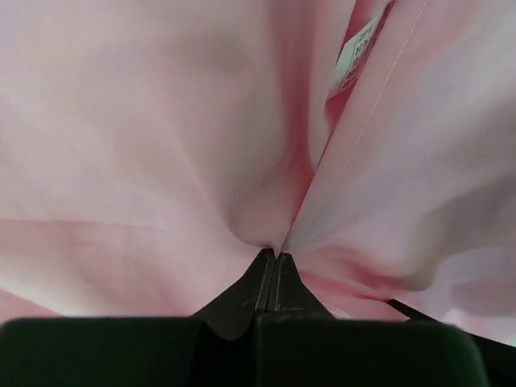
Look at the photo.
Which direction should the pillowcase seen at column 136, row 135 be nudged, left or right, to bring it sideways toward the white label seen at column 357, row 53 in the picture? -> Right
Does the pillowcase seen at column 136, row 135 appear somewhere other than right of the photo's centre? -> Yes
